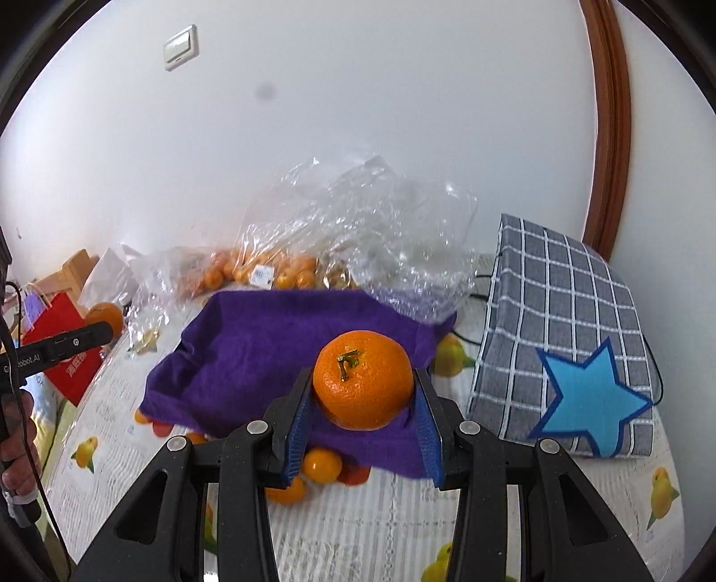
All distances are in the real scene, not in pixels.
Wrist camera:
- Judging from the image, how far is pixel (464,128) from pixel (460,276)?
- 26.8 cm.
- At what distance from the camera does pixel (307,464) appear?
- 20.7 cm.
- Which is the closer of the two, pixel (372,422) or pixel (149,455)?
- Pixel (372,422).
- How far apart, point to point, are pixel (449,354) and pixel (256,356)?
- 24.5 cm.
- Range to pixel (256,356)?
- 33.8 cm.
